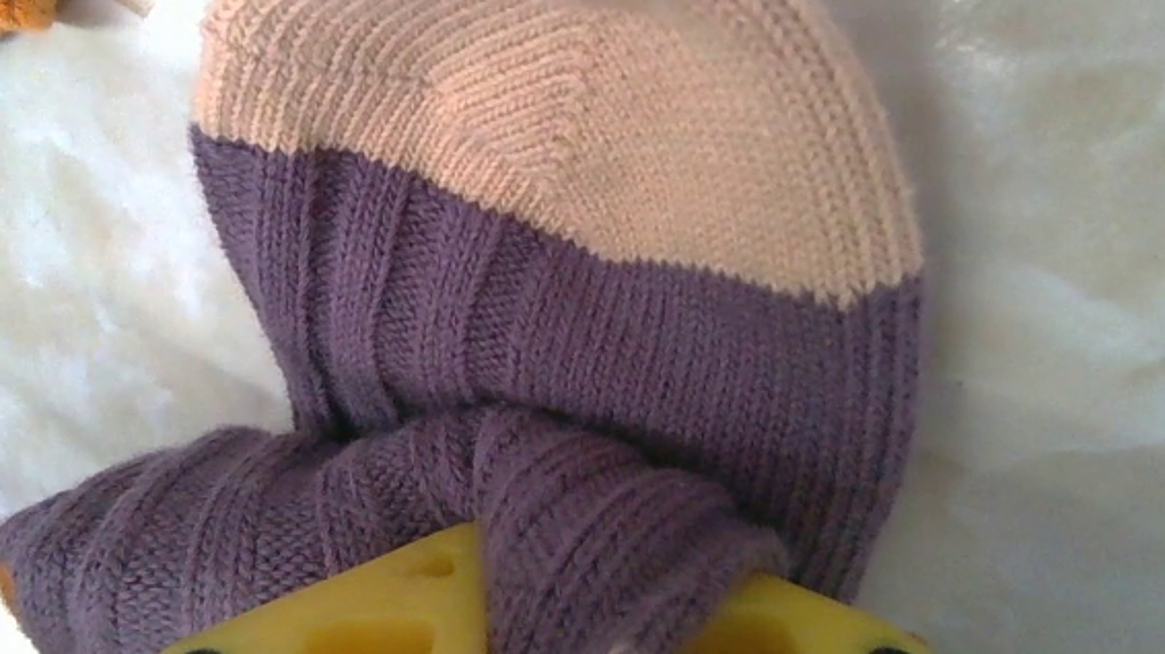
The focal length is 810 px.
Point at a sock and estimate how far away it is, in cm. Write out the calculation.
Position in the image: (560, 274)
Endpoints: (218, 236), (890, 508)
Apparent size = √((890 − 218)² + (508 − 236)²) = 725 px
Real size ≈ 8.5 cm
Depth = focal length × real size / apparent size = 810 × 8.5 / 725 = 9.5 cm
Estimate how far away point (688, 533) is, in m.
0.070
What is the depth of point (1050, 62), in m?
0.068
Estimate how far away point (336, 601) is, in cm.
7.2
